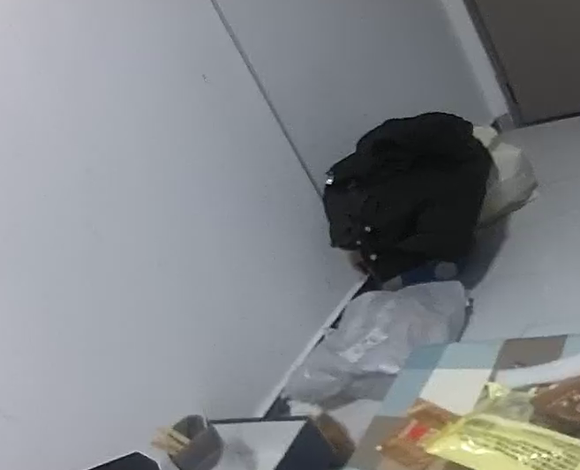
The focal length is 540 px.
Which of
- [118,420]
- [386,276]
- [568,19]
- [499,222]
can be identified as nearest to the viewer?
[118,420]

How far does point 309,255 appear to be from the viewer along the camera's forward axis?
1510 millimetres

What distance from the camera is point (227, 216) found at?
135.0 cm

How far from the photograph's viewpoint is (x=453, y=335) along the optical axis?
1.19 m

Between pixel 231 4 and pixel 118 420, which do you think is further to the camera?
pixel 231 4

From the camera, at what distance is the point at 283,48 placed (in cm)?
159.4

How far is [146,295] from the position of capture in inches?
45.90

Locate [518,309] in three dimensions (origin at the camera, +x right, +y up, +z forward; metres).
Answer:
(0.543, -0.169, 1.208)

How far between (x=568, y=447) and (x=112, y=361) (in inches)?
37.91

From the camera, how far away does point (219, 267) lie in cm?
130.6

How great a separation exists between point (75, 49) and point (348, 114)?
3.028 ft

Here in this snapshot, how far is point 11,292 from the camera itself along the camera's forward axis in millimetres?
966

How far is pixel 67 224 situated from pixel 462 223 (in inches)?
35.71

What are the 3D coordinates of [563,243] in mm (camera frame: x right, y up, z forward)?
(740, -3, 1361)

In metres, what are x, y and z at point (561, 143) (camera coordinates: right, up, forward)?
(1.081, 0.427, 2.051)

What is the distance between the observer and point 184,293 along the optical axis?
4.029ft

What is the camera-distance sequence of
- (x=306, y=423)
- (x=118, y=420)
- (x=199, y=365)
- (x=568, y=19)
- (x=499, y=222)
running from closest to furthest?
(x=306, y=423) → (x=118, y=420) → (x=199, y=365) → (x=499, y=222) → (x=568, y=19)

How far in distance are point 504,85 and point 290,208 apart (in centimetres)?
156.2

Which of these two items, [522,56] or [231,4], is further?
[522,56]

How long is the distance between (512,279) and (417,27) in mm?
1317

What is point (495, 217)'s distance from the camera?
1664mm

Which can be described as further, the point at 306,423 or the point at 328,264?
the point at 328,264

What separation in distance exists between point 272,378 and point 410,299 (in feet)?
1.30
